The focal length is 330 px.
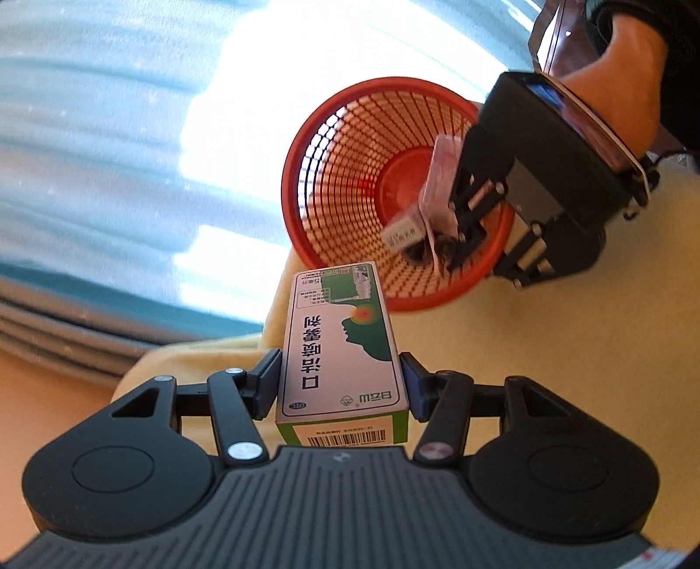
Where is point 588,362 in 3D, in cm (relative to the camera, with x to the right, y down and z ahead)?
(20.3, 6.7, 21.1)

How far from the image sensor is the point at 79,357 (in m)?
0.524

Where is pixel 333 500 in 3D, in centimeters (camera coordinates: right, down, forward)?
(-0.2, 3.9, 4.8)

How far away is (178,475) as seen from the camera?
4.9 cm

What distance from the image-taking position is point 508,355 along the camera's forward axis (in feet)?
0.979

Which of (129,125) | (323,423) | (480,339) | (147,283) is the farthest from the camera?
(147,283)

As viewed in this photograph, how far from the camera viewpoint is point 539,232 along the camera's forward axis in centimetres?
20.0

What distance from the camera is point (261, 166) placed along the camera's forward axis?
26.36 inches

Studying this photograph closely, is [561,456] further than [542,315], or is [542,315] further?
[542,315]

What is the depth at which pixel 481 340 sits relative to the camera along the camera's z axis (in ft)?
1.118

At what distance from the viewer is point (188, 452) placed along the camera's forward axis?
5.7 centimetres

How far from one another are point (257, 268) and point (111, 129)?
483 mm

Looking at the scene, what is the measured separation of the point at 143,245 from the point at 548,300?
0.778m

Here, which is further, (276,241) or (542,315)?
(276,241)

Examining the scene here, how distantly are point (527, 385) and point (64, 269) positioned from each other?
0.859m

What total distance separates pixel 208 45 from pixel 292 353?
0.694 meters

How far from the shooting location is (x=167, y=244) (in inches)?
25.53

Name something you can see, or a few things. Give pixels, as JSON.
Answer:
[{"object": "orange basket", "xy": [350, 145]}]
